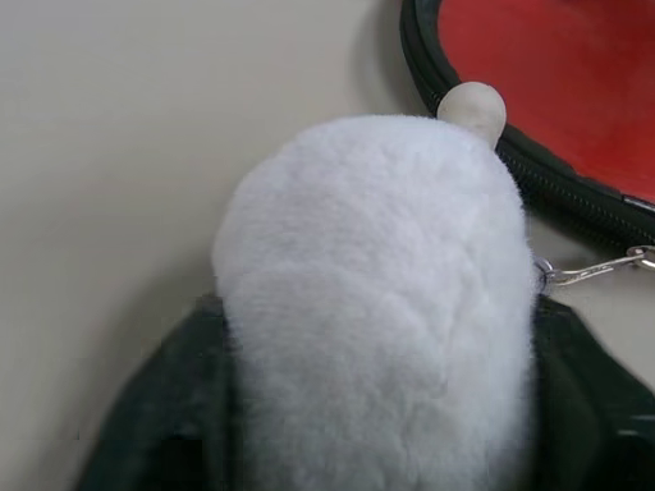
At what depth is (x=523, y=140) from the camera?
0.14 m

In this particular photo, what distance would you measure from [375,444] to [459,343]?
0.056 ft

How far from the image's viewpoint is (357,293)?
0.07m

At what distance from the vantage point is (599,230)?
125 millimetres

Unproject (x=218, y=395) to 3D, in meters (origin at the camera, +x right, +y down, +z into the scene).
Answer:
(-0.014, 0.019, 0.063)

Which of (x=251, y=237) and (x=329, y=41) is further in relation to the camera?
(x=329, y=41)

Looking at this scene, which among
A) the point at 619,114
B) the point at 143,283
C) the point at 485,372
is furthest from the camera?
the point at 619,114

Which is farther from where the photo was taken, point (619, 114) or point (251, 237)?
point (619, 114)

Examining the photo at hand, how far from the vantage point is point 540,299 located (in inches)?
3.29

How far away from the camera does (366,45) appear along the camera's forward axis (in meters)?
0.17

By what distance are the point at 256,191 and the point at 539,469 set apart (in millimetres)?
61

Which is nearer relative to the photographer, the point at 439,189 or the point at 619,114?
the point at 439,189

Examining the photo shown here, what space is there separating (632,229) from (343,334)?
9.1 centimetres

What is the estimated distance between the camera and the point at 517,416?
0.227ft

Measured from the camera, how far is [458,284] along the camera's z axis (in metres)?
0.07

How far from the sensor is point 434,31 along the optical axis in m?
0.17

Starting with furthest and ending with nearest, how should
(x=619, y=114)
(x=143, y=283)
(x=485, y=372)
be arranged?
(x=619, y=114), (x=143, y=283), (x=485, y=372)

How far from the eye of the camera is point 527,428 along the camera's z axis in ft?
0.23

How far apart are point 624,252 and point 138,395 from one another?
11.7 cm

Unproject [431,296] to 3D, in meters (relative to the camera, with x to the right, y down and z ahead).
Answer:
(0.014, 0.007, 0.068)

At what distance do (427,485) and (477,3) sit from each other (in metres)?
0.17

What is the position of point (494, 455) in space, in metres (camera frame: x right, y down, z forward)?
(0.022, 0.028, 0.067)

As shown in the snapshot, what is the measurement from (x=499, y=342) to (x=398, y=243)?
0.78 inches
